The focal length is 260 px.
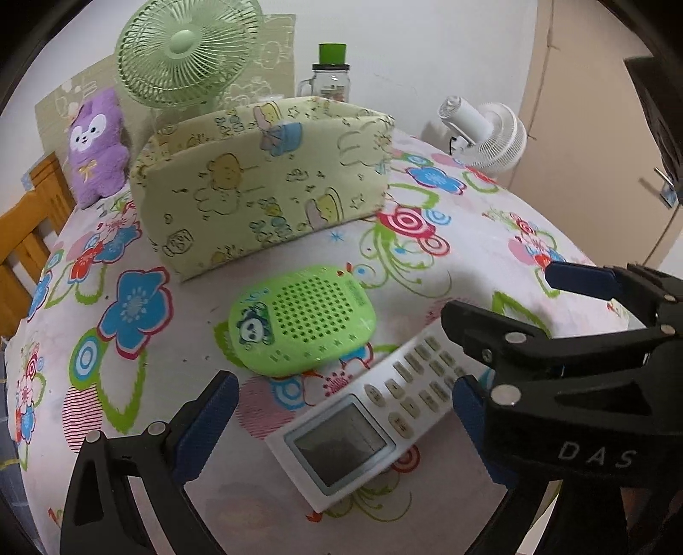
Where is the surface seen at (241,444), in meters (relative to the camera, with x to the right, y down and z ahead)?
(-0.054, 0.077, 0.115)

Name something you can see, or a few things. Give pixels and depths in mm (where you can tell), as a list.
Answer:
- green desk fan [186, 51]
- yellow-green cartoon-print box [265, 184]: 155 mm
- purple plush [96, 145]
- white remote control [363, 423]: 110 mm

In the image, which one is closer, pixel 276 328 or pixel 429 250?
pixel 276 328

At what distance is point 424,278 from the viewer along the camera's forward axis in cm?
19.3

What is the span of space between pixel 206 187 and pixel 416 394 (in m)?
0.167

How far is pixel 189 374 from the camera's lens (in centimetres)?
13.6

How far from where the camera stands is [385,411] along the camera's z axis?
0.114 meters

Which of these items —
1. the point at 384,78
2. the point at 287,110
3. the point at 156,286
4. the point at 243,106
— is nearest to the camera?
the point at 156,286

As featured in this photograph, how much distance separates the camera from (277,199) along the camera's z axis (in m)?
0.169

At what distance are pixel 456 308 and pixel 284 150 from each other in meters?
0.136

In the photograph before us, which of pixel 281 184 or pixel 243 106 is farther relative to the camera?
pixel 243 106

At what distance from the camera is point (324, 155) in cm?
16.1

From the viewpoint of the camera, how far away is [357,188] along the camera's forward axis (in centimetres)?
19.9

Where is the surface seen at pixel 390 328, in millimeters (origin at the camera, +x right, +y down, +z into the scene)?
(29, 19, 165)

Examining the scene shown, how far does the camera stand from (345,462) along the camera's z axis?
3.87 inches

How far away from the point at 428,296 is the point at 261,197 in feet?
0.446

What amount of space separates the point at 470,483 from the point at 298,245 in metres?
0.208

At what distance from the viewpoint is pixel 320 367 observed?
0.147 metres
